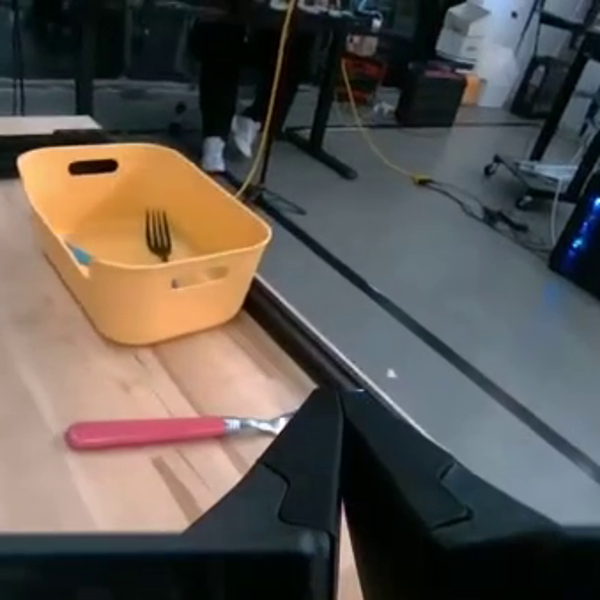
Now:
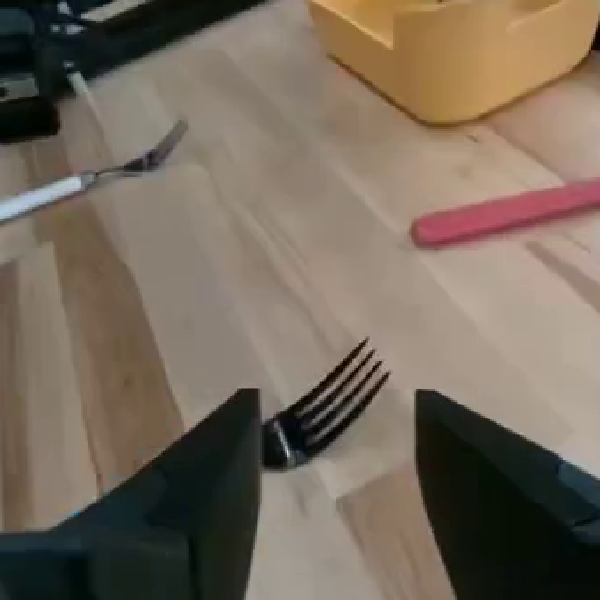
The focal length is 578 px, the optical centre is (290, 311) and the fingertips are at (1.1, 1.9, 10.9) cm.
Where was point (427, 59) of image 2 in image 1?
[114, 295]
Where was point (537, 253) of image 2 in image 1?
[159, 469]
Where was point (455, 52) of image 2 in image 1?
[135, 297]
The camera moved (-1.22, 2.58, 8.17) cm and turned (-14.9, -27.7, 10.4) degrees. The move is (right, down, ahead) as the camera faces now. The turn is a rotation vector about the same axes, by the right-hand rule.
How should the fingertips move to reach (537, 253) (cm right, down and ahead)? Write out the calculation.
In image 1: (159, 469)
Lens distortion: small
Corrected for the turn = (159, 469) rotated by (14.9, 27.7, -10.4) degrees = (461, 309)
Parallax in x = 461 - 537 = -76 px
Pixels from centre = 461 - 290 = 171 px
Depth = (focal length * move right - pixels from centre * move ahead) / parallax = (578 * (-1.22) - 171 * 8.17) / (-76) = (-705.16 - 1397.07) / (-76) = -2102.23 / (-76) = 27.7 cm
Right of the camera = (x - centre x) * depth / focal length = (537 - 290) * 27.7 / 578 = 11.8 cm
Down from the camera = (y - centre y) * depth / focal length = (253 - 311) * 27.7 / 578 = -2.8 cm
Offset = (right, down, depth) - fingertips = (11.8, -2.8, 27.7) - (1.1, 1.9, 10.9) = (10.7, -4.7, 16.8) cm
If I closed now, would that point be between the fingertips? no
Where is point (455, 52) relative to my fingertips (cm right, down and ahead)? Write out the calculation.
In image 1: (135, 297)
Lens distortion: small
Corrected for the turn = (135, 297) rotated by (14.9, 27.7, -10.4) degrees = (405, 144)
Parallax in y = 144 - 52 = 92 px
Pixels from centre = 144 - 311 = -167 px
Depth = (focal length * move down - pixels from centre * move ahead) / parallax = (578 * 2.58 - (-167) * 8.17) / 92 = (1491.24 - (-1364.39)) / 92 = 2855.63 / 92 = 31.0 cm
Right of the camera = (x - centre x) * depth / focal length = (455 - 290) * 31.0 / 578 = 8.8 cm
Down from the camera = (y - centre y) * depth / focal length = (52 - 311) * 31.0 / 578 = -13.9 cm
Offset = (right, down, depth) - fingertips = (8.8, -13.9, 31.0) - (1.1, 1.9, 10.9) = (7.7, -15.8, 20.1) cm
If I closed now, would that point be between the fingertips? no
